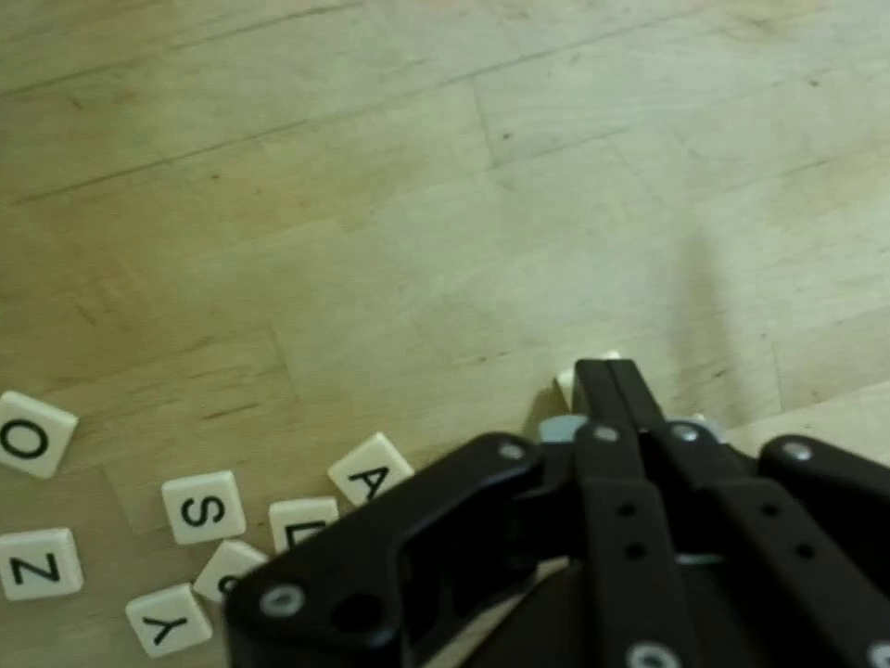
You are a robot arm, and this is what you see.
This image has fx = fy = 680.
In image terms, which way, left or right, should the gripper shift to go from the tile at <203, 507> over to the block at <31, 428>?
left

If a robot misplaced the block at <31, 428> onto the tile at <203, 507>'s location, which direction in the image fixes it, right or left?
left

